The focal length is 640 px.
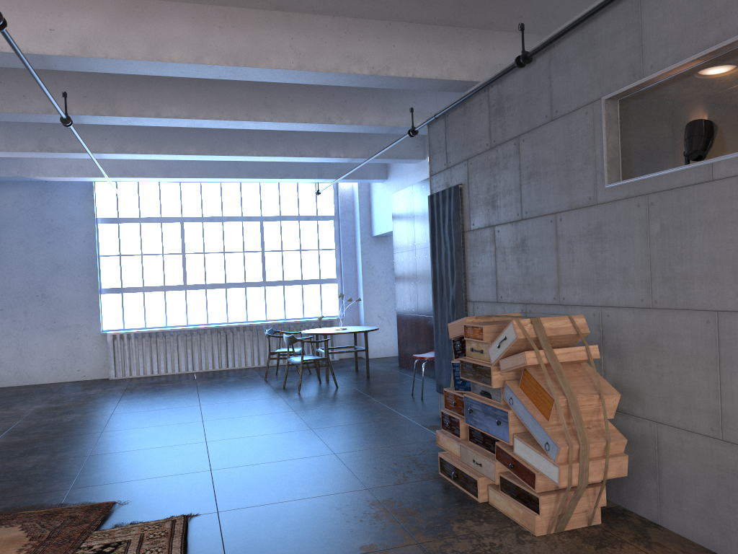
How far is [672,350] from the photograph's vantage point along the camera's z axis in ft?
12.3

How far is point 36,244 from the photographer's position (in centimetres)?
1152

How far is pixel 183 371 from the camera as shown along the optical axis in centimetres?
1211

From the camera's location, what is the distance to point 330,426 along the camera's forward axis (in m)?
7.03

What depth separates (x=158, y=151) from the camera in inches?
348

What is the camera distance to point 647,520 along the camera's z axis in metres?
4.00

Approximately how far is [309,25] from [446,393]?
11.3ft

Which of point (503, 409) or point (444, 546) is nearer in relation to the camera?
point (444, 546)

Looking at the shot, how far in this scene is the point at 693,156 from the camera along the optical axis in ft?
11.6

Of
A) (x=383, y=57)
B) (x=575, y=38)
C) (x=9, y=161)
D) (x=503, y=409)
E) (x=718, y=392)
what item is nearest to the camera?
(x=718, y=392)

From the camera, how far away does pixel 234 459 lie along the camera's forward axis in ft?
19.3

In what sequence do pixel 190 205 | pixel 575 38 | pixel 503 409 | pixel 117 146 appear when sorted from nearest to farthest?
pixel 503 409
pixel 575 38
pixel 117 146
pixel 190 205

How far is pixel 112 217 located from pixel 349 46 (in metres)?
8.00

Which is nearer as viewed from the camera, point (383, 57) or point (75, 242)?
point (383, 57)

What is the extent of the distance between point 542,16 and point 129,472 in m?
5.57

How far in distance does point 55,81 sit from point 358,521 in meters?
5.53

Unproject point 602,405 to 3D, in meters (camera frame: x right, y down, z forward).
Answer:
(1.22, 0.67, 3.78)

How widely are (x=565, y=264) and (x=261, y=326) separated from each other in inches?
346

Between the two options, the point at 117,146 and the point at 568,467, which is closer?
the point at 568,467

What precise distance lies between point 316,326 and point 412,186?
152 inches

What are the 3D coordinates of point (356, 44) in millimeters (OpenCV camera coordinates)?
(-364, -2239, 5799)

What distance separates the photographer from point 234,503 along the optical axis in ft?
15.3

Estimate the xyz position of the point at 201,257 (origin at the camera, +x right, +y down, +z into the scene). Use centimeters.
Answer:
(-383, -66, 1254)
